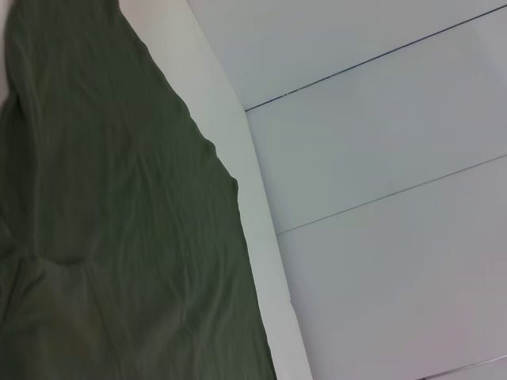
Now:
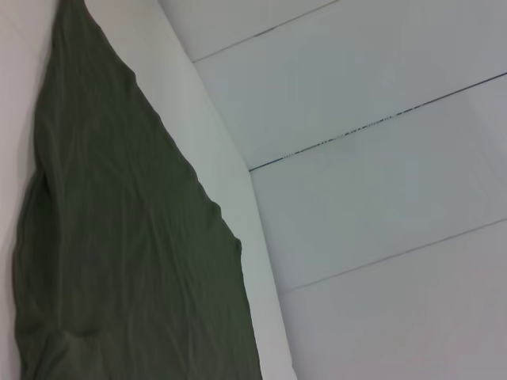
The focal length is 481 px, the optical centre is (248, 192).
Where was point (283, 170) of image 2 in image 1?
[280, 110]
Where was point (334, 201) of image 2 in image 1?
[333, 140]
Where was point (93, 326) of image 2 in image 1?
[79, 258]
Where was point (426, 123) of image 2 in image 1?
[429, 57]
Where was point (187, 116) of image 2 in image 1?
[178, 50]
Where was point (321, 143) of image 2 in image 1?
[319, 81]
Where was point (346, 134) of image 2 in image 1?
[346, 70]
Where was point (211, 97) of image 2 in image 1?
[204, 32]
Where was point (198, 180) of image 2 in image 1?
[190, 117]
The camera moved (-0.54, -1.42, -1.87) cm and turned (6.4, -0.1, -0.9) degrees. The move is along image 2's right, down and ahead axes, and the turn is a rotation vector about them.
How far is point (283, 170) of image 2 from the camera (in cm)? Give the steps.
In image 1: (280, 110)
Lens distortion: small
With the camera's turn undone = (280, 110) rotated by (-6.4, 0.1, 0.9) degrees = (281, 165)
Shift in y = 165 - 170 = -5 px, too small to triangulate
Estimated depth ≈ 131.6 cm
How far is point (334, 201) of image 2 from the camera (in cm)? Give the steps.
In image 1: (333, 140)
Lens distortion: small
With the camera's turn undone = (333, 140) rotated by (-6.4, 0.1, 0.9) degrees = (334, 195)
Shift in y = 195 - 201 = -6 px, too small to triangulate
Estimated depth ≈ 119.9 cm
